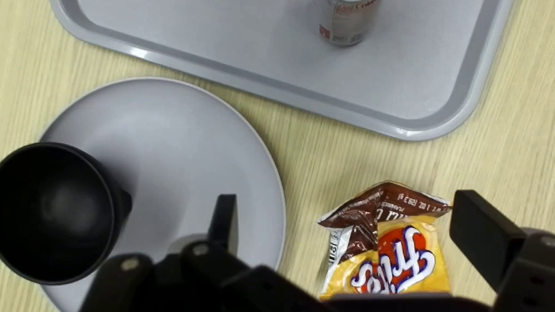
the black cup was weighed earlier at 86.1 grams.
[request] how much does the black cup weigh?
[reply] it weighs 86.1 grams.
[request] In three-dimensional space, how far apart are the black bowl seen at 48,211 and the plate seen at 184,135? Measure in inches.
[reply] ~6 in
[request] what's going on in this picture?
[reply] a robot gripper is over a light wooden surface with some dishes, a tray, a can and a snack packet on it.
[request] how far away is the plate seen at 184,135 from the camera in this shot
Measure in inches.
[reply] ~15 in
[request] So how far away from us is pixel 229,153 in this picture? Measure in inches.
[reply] ~15 in
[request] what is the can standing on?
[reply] the can is on the grey tray.
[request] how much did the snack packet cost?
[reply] can't tell from the photo.
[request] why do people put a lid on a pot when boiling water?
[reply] it keeps the heat in so the water boils faster.
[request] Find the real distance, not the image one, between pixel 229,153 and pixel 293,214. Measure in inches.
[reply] ~3 in
